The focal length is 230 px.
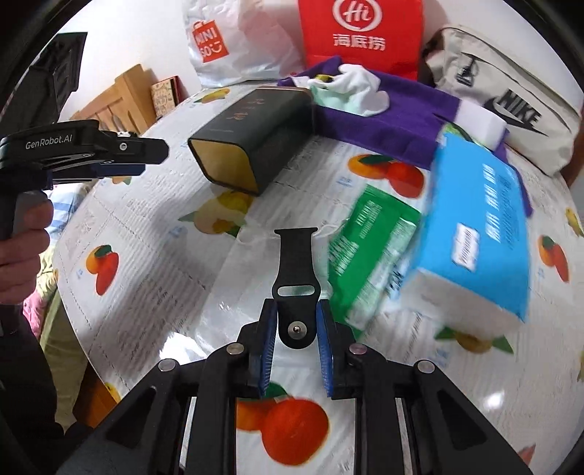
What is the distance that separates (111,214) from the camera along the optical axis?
0.762 feet

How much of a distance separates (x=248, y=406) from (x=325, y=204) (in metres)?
0.172

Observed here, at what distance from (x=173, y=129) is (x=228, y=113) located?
222mm

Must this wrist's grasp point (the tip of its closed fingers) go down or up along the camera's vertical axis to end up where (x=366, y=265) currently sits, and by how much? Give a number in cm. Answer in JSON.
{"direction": "up", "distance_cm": 2.4}

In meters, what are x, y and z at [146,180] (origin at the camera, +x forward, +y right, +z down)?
(0.254, -0.211, -0.095)

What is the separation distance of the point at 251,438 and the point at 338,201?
0.656 feet

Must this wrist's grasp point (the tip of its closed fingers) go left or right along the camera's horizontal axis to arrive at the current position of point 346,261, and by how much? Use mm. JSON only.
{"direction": "right", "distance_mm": 34}

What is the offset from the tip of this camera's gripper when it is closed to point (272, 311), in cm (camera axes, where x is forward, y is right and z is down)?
(-2.1, -1.3, -0.5)

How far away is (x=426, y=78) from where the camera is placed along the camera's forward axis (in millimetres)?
295

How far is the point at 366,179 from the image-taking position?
205 millimetres

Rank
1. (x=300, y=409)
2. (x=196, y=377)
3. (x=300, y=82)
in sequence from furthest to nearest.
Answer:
(x=300, y=82), (x=300, y=409), (x=196, y=377)

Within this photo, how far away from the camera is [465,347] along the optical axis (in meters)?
0.118

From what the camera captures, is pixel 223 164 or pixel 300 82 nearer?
pixel 223 164

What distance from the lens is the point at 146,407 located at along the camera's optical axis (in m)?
0.046

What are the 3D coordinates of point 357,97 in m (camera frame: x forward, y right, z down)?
(0.244, 0.081, -0.202)

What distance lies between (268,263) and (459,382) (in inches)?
6.79

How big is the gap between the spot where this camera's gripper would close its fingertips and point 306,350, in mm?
31

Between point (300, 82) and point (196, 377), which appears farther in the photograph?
point (300, 82)

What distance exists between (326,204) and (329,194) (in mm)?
13

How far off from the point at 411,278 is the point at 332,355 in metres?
0.066

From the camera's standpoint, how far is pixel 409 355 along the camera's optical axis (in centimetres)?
12.4

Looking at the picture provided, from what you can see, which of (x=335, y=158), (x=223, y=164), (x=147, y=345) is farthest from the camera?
(x=335, y=158)

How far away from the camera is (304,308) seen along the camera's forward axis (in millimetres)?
120

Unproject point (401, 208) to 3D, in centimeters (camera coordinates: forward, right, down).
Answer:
(17.5, 8.9, -3.4)

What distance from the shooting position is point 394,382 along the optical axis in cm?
6.2

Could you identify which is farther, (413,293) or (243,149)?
(243,149)

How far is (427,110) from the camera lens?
0.867ft
